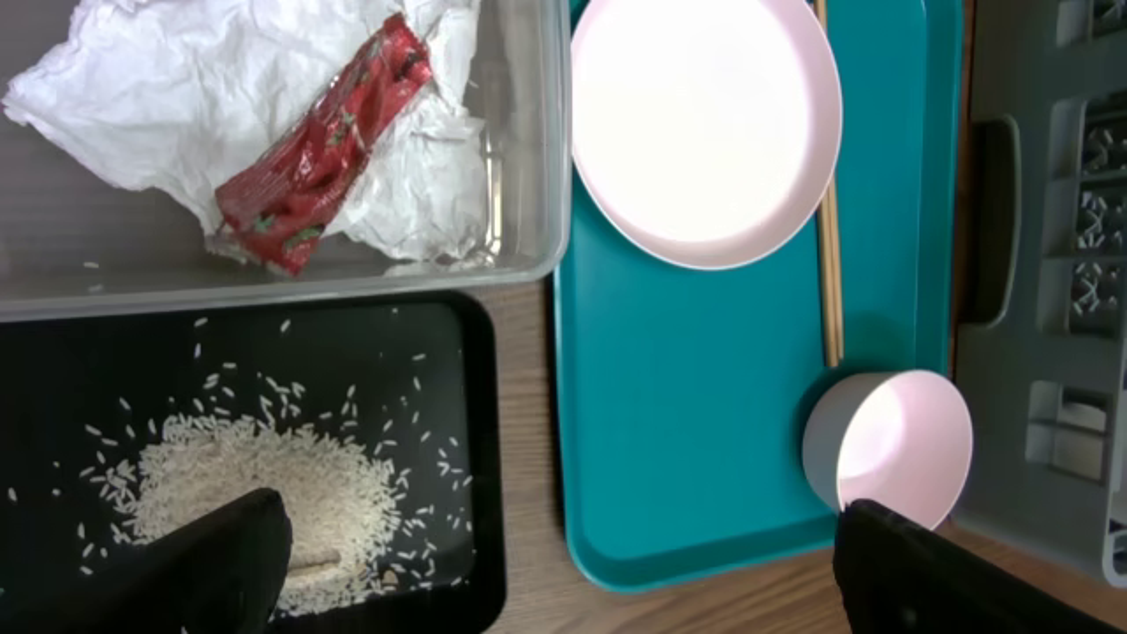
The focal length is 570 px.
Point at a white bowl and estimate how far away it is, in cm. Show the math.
Position in the image: (886, 439)
Opposite edges: (808, 425), (970, 458)
Size in the image = √((970 - 808)² + (458 - 425)²) = 165 px
Actual size ≈ 11.8 cm
Depth = focal length · actual size / size in the image = 570 · 11.8 / 165 = 40.8 cm
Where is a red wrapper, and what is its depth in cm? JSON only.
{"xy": [279, 201], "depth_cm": 24.0}
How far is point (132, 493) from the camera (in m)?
0.277
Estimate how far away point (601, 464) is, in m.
0.359
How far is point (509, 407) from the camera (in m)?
0.339
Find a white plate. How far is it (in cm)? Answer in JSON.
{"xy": [707, 88], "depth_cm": 35.4}
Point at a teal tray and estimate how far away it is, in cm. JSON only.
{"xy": [694, 377], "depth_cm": 37.4}
